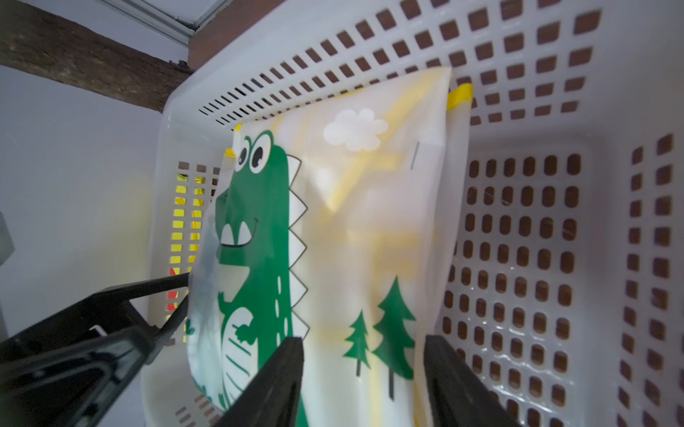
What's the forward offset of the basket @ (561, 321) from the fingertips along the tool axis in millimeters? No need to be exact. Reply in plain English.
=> Looking down the gripper's axis, the fingertips are behind the basket @ (561, 321) by 26mm.
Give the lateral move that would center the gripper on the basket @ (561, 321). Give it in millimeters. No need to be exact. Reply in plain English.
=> Taken left-right from the claw, the basket @ (561, 321) is located 104mm to the right.
